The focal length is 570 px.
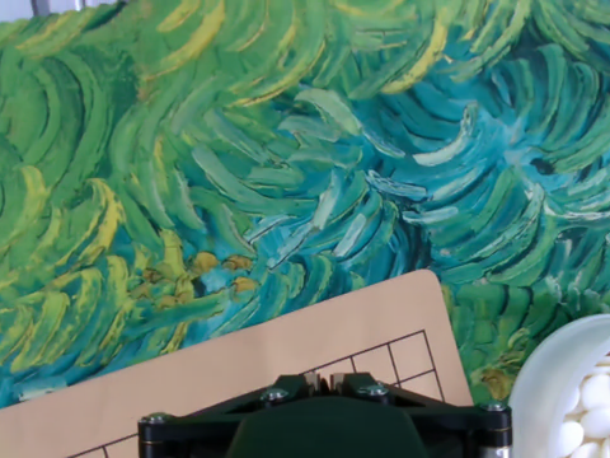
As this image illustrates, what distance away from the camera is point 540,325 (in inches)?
13.59

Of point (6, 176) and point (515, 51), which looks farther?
point (515, 51)

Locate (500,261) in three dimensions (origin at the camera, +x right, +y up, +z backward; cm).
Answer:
(11.7, -1.9, -33.9)

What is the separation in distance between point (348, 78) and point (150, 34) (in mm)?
106

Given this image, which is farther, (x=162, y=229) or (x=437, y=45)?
(x=437, y=45)

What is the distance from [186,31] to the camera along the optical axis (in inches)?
11.89

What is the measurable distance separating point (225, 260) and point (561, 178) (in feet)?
0.682

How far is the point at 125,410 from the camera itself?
0.299 m

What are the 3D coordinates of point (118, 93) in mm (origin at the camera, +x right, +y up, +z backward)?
(-94, 68, -296)

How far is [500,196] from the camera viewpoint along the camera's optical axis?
13.33 inches

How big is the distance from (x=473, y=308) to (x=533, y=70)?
147 millimetres

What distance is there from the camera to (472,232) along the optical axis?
1.100 ft

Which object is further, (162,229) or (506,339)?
(506,339)

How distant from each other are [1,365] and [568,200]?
0.327 metres

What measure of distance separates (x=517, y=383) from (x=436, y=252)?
0.090 meters

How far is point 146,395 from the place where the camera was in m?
0.301

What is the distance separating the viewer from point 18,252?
289 mm

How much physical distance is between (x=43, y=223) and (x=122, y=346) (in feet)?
0.239

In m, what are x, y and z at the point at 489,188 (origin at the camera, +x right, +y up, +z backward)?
(0.110, 0.024, -0.337)

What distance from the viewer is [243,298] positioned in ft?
1.017

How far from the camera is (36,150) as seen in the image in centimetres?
28.9
